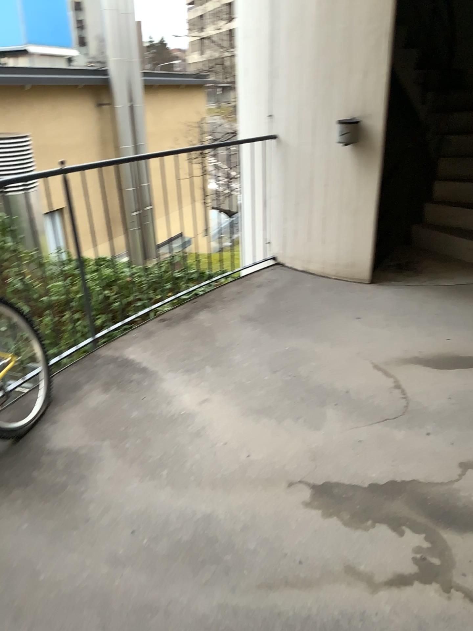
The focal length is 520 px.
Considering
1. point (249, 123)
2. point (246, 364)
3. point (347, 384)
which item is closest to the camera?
point (347, 384)

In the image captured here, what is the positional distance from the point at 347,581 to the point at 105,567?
0.75 meters

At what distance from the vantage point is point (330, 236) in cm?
394

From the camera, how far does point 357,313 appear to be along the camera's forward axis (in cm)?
345

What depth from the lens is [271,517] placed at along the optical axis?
182 cm

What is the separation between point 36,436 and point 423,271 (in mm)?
3208

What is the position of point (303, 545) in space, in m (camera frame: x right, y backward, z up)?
(0.22, -1.71, -0.77)

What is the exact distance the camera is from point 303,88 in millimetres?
3688

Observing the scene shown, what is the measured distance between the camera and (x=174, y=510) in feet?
6.11

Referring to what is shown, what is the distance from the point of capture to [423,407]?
95.7 inches

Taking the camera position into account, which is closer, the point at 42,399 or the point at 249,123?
the point at 42,399

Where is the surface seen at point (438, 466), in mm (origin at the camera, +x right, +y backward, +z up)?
(793, -2043, -614)

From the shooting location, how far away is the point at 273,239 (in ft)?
14.1

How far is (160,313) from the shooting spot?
137 inches

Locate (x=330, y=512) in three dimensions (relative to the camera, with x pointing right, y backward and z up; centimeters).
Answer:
(33, -183, -72)

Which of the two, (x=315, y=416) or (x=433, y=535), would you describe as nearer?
(x=433, y=535)

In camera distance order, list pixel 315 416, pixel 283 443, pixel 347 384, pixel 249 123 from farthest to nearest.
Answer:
1. pixel 249 123
2. pixel 347 384
3. pixel 315 416
4. pixel 283 443

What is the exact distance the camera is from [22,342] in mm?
2586

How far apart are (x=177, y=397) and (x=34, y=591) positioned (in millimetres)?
1113

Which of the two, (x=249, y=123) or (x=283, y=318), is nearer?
(x=283, y=318)

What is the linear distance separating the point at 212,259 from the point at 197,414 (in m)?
1.76

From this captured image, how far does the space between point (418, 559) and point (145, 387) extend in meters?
1.49

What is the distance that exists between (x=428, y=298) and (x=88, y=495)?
270cm
